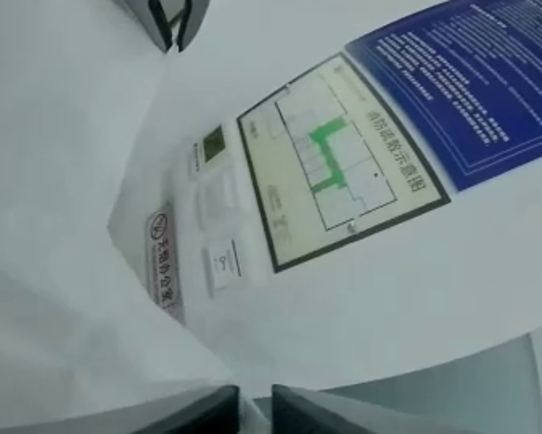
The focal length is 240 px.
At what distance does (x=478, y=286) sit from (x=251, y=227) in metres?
0.277

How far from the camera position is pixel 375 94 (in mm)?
314

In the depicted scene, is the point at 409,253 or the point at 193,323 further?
the point at 193,323

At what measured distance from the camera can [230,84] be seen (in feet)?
1.649

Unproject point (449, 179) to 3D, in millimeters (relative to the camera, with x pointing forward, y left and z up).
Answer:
(233, -187, 46)

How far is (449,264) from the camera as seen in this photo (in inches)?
8.29

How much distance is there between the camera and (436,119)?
25.8 centimetres

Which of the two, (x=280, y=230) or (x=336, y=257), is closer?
(x=336, y=257)

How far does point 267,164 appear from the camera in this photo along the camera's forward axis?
368 mm

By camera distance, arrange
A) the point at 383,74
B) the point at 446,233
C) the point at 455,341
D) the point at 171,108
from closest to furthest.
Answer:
the point at 455,341, the point at 446,233, the point at 383,74, the point at 171,108

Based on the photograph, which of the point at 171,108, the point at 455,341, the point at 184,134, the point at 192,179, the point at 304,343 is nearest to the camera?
the point at 455,341

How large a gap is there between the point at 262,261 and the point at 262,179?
0.404ft

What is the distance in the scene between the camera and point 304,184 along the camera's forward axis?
1.064 ft

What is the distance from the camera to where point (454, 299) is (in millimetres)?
198

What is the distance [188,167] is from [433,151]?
1.319 feet

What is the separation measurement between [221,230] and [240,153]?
13.4 cm

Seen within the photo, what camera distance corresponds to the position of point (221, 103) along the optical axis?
493 mm

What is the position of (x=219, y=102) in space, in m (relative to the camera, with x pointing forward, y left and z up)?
(0.497, 0.103, 0.244)

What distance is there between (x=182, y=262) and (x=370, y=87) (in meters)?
0.396

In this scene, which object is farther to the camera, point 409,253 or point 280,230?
point 280,230

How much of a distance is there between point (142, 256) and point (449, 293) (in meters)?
0.616

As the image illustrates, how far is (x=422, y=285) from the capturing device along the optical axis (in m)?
0.218

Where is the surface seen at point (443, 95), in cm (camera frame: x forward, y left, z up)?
(26.2, -20.8, 15.5)
